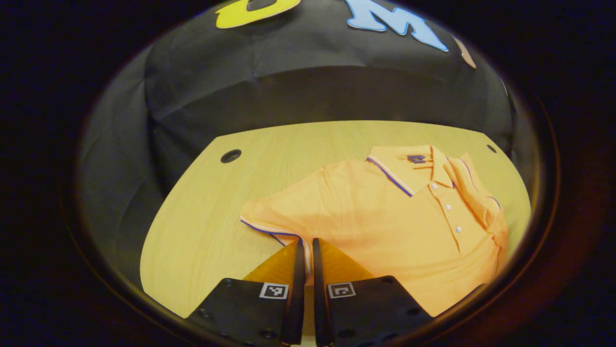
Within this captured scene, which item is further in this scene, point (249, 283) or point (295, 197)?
point (295, 197)

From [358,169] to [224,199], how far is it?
0.688 ft

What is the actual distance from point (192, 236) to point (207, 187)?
10.8 cm

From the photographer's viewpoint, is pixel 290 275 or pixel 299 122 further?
pixel 299 122

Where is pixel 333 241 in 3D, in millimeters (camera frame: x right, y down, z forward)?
(26, 76, 145)

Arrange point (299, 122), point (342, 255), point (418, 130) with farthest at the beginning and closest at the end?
1. point (299, 122)
2. point (418, 130)
3. point (342, 255)

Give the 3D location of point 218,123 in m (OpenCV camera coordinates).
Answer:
(-0.324, -0.216, 0.454)

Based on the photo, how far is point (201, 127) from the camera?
46.3cm

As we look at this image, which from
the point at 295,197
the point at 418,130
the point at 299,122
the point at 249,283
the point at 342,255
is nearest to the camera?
the point at 249,283

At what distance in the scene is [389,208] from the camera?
6.48 inches

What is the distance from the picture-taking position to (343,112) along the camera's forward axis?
411 mm

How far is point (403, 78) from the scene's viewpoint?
30.4 centimetres

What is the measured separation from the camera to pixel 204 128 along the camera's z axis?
0.47 m

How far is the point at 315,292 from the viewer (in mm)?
63

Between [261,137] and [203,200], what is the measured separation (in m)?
0.22

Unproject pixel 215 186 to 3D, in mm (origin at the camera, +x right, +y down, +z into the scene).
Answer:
(-162, 20, 235)

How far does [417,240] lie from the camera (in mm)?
128

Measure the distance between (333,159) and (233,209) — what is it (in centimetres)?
18.4

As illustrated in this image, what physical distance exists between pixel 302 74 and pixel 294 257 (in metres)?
0.45

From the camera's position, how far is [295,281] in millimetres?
73

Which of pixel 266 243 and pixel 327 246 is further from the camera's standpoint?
pixel 266 243

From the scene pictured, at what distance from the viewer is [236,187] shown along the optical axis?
0.749 feet

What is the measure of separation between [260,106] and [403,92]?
0.45 meters
